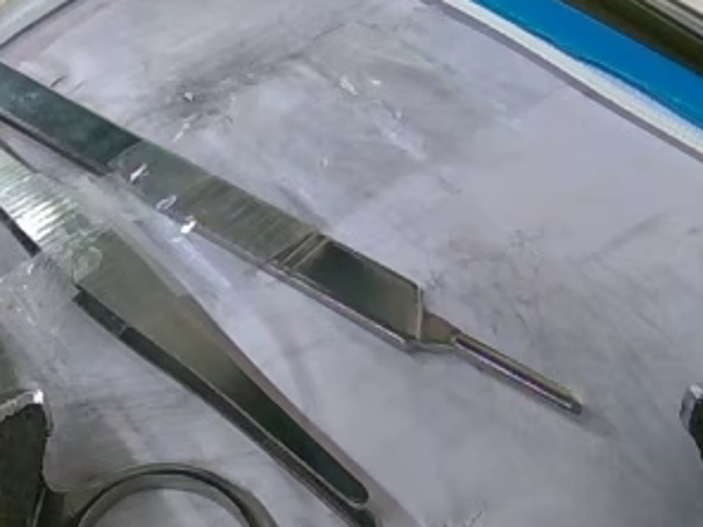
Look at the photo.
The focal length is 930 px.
**How much distance separates the camera from the point at column 637, row 343? A rough figure will do.**
The point at column 637, row 343 sits 112 mm from the camera.

**45 mm — is the point at column 222, row 437 closer than that to the camera? (yes/no)**
no

**Tell me the distance between the point at column 222, row 437 and the point at column 276, row 81. A rough figure will do.**
Going straight from the point at column 222, row 437 to the point at column 276, row 81 covers 69 mm.

**How much deeper does the point at column 556, row 124 sit in the image than the point at column 371, row 426? A rough figure will do.**
The distance from the camera to the point at column 556, row 124 exceeds that to the point at column 371, row 426 by 35 mm.

**Which is further into the scene, the point at column 654, row 17 or the point at column 630, row 411?**
Between the point at column 630, row 411 and the point at column 654, row 17, the one that lies farther from the camera is the point at column 654, row 17.

**Work out how far the point at column 276, row 81 is from the camera's viewpoint. A rough figure will do.**
The photo places the point at column 276, row 81 at a depth of 153 mm.

**Next, the distance between the point at column 556, row 124 and the point at column 654, row 17. A rough figure will do.**
The point at column 556, row 124 and the point at column 654, row 17 are 39 mm apart.

